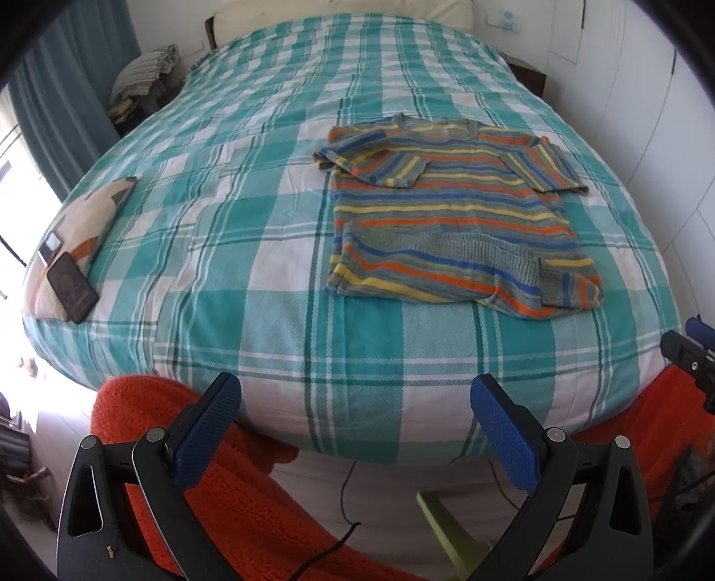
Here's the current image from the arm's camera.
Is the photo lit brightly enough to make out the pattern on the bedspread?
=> Yes, the light is good enough to see the checks clearly.
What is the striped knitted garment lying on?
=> a checked bedspread
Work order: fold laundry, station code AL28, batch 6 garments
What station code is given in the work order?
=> AL28
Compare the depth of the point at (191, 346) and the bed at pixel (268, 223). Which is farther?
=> the bed at pixel (268, 223)
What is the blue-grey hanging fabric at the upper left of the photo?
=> a curtain
